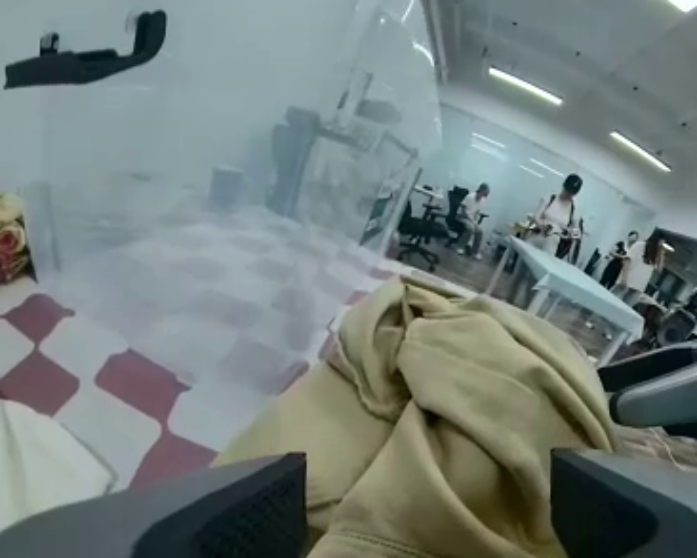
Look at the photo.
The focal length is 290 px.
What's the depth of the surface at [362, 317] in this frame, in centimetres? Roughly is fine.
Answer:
22
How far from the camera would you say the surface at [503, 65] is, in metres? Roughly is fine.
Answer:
4.00
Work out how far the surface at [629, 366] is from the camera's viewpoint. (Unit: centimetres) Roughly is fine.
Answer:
17
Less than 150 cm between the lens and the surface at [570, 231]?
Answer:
no
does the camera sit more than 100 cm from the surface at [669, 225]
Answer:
yes
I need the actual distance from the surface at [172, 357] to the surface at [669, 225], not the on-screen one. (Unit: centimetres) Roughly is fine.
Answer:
682
